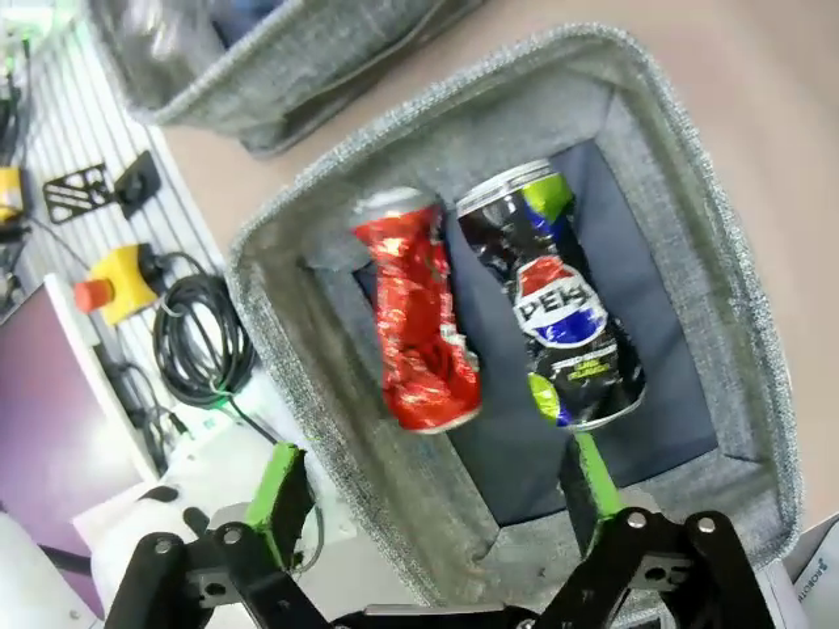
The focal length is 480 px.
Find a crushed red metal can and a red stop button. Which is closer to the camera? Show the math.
Crushed red metal can: pixel (416, 330), depth: about 25.7 cm
Red stop button: pixel (96, 292), depth: about 45.2 cm
Compare the depths: 25.7 < 45.2
Closer: crushed red metal can
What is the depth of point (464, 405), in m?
0.261
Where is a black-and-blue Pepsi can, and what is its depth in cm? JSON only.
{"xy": [556, 311], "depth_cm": 21.7}
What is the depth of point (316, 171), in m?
0.196
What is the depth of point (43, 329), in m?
0.533
